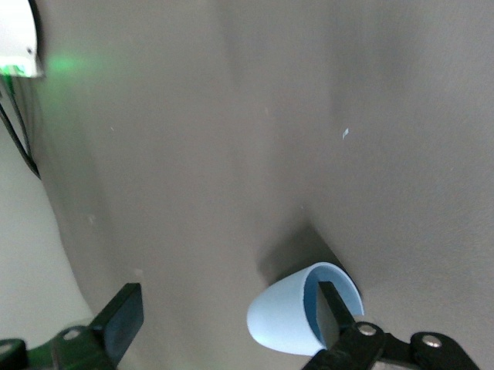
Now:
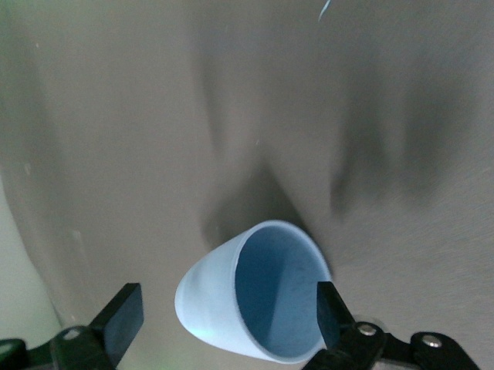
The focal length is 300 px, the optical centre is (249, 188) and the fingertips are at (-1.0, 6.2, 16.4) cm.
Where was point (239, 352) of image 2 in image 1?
[307, 355]
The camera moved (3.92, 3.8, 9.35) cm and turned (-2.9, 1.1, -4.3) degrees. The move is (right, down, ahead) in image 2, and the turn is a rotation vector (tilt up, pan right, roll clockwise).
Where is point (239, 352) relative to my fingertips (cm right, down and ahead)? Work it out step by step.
In image 1: (307, 355)
Lens distortion: small
Without the rotation = (307, 355) rotated by (2.9, -1.1, 4.3) degrees = (288, 339)
Shift in x = 288 - 239 = 49 px
Pixels from centre = 288 - 249 = 39 px
Depth = (focal length * move right - pixels from centre * move ahead) / shift = (300 * 3.92 - 39 * 9.35) / 49 = (1176 - 364.65) / 49 = 811.35 / 49 = 16.6 cm
Right of the camera = (x - centre x) * depth / focal length = (239 - 249) * 16.6 / 300 = -0.6 cm
Down from the camera = (y - centre y) * depth / focal length = (352 - 188) * 16.6 / 300 = 9.1 cm
Offset = (right, down, depth) - fingertips = (-0.6, 9.1, 16.6) - (-1.0, 6.2, 16.4) = (0.4, 2.9, 0.2) cm
Between the fingers? no
